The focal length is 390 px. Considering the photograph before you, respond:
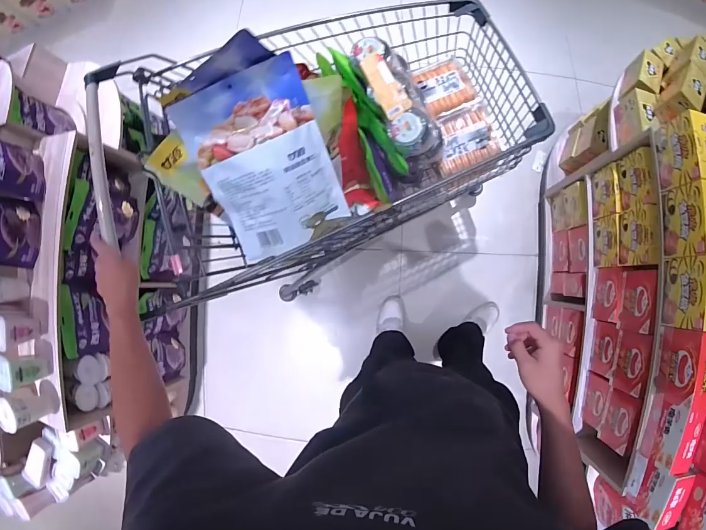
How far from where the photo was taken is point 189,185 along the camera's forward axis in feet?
2.05

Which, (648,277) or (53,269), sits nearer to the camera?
(648,277)

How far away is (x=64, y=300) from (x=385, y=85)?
951 mm

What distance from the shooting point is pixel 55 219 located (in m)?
0.74

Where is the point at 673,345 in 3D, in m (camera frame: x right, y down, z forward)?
(0.603, 0.159, 0.525)

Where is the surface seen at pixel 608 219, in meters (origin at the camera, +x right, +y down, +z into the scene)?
(0.665, -0.108, 0.838)

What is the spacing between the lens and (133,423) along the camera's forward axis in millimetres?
364

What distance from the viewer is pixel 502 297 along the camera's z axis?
133.9 centimetres

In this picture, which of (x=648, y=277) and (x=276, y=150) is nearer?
(x=276, y=150)

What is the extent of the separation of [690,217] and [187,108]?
2.893ft

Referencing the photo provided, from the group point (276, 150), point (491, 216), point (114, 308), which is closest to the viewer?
point (114, 308)

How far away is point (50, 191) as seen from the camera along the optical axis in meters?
0.74

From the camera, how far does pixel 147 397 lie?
1.312 feet

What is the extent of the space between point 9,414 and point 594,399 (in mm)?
1442

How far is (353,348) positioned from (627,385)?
984mm

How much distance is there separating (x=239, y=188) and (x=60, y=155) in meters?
0.58

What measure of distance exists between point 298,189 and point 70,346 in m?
0.77

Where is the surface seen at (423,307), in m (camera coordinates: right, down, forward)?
(0.256, 0.156, 1.379)

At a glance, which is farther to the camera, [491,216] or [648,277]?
[491,216]

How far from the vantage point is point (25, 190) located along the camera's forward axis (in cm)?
67.6

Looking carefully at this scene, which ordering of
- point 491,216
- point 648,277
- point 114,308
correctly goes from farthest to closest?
point 491,216, point 648,277, point 114,308

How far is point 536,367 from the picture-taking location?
18.44 inches

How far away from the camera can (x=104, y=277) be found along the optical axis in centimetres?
48.8
